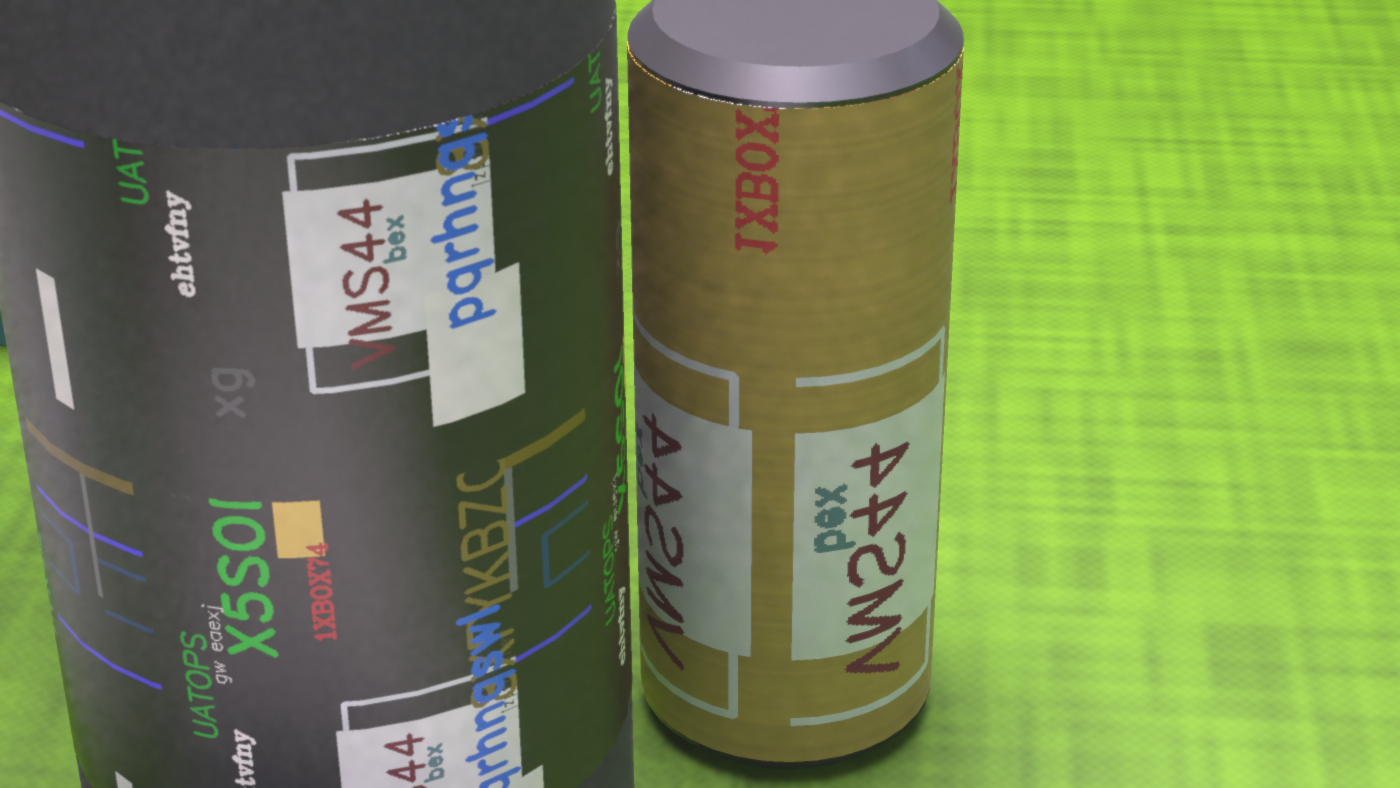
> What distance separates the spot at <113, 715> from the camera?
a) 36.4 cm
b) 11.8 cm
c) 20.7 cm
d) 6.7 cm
a
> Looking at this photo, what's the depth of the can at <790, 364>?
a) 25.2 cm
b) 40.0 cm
b
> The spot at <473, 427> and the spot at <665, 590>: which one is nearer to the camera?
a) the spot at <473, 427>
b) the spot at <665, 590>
a
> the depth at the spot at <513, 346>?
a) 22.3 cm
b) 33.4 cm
b
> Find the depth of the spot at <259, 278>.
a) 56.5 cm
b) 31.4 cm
b
